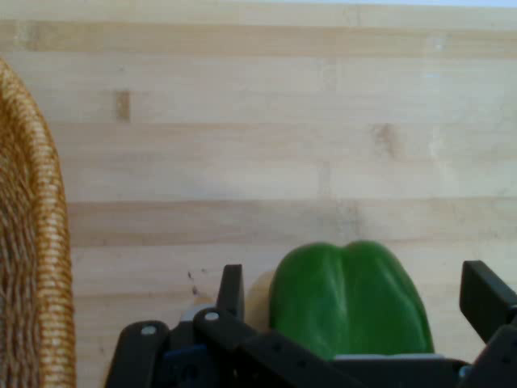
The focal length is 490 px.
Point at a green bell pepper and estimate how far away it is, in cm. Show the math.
Location: (347, 303)
Opposite edges: (269, 304), (418, 295)
Size in the image = sqrt((418 - 269)^2 + (304 - 295)^2) = 149 px
True size ≈ 6.0 cm
Distance = focal length * true size / size in the image = 490 * 6.0 / 149 = 19.7 cm
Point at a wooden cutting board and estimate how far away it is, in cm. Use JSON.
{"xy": [283, 145], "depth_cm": 28.8}
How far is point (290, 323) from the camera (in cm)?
18.8
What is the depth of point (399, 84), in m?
0.31
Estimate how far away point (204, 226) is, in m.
0.26
